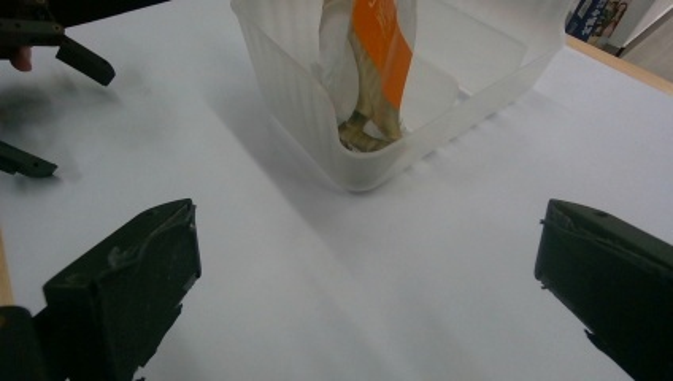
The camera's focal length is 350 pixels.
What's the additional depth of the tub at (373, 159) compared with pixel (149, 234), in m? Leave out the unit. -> 0.133
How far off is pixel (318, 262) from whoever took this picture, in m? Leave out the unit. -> 0.214
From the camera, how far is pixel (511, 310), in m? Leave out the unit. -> 0.197
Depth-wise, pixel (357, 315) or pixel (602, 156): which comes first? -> pixel (357, 315)
